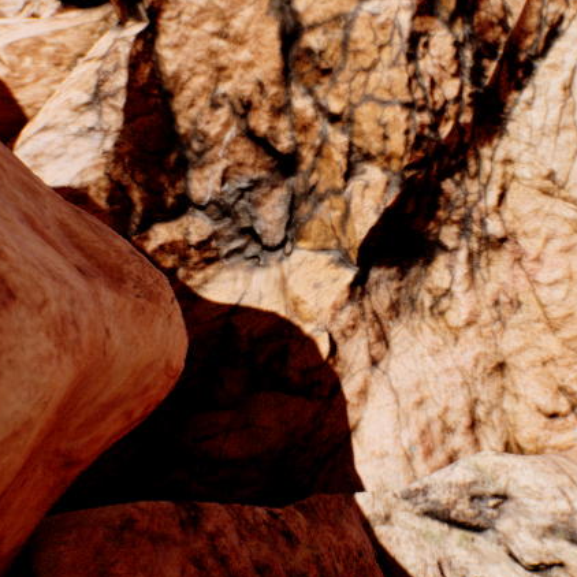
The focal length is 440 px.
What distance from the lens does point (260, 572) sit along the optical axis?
808 cm

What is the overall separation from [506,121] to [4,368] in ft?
56.5

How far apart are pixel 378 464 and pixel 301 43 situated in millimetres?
13628

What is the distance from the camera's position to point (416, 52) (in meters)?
13.4

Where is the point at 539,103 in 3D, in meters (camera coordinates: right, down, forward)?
(9.44, -6.96, 15.05)

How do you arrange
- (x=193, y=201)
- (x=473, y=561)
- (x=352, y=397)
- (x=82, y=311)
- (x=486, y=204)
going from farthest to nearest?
(x=193, y=201)
(x=486, y=204)
(x=352, y=397)
(x=473, y=561)
(x=82, y=311)

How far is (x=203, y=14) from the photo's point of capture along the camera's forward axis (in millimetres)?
15677

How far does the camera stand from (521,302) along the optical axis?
14629 millimetres

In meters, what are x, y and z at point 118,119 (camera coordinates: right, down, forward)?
(-5.97, -6.03, 15.59)

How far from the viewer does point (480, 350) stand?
1438 cm

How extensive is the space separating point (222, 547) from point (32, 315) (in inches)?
258

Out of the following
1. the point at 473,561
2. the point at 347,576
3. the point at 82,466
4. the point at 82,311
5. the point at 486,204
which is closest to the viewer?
the point at 82,311

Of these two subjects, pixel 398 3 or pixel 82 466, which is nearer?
pixel 82 466

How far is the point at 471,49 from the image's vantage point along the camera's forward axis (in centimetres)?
1404

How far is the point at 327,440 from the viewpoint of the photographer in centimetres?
1260

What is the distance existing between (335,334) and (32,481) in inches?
374

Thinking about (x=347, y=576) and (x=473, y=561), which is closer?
(x=347, y=576)

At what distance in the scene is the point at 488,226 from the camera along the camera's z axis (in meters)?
14.9

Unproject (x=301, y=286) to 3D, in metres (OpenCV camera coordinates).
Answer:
(0.51, -0.12, 15.47)

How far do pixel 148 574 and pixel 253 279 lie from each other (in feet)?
34.4

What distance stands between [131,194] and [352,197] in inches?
306

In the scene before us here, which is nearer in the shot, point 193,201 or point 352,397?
point 352,397

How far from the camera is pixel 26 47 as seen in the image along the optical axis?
18335 millimetres
